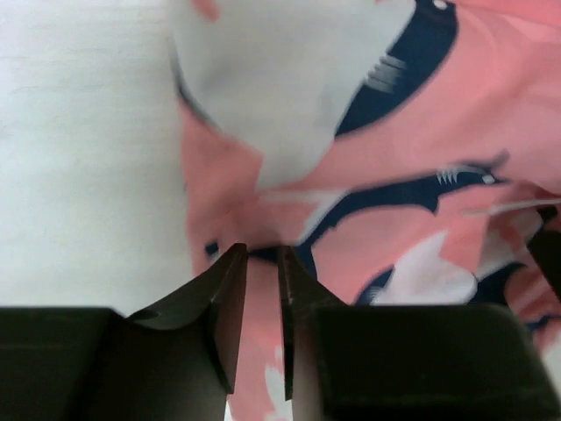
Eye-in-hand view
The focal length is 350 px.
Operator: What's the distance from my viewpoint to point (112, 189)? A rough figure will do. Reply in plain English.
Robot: 6 inches or so.
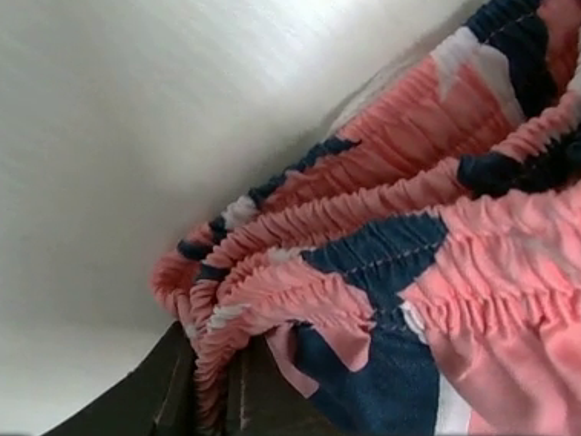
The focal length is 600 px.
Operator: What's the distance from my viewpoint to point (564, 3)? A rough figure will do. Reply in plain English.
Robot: 5 inches or so.
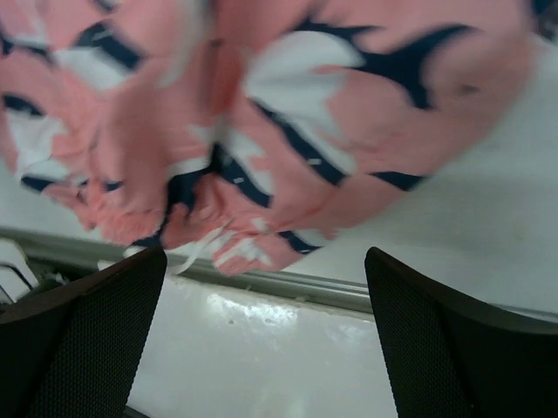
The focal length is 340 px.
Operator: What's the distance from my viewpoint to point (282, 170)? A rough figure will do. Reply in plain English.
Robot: 8 inches or so.
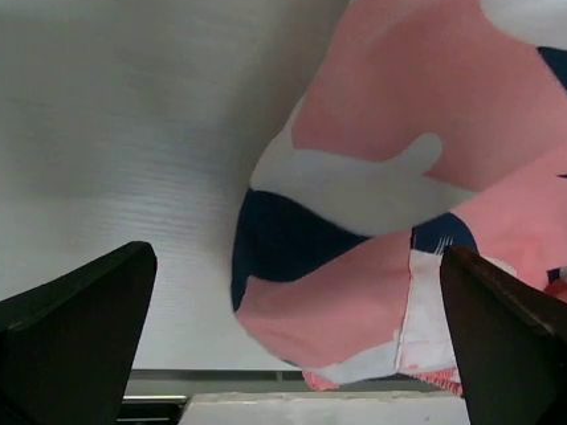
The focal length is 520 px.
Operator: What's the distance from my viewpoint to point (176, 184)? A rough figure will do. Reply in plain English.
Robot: 7 inches or so.
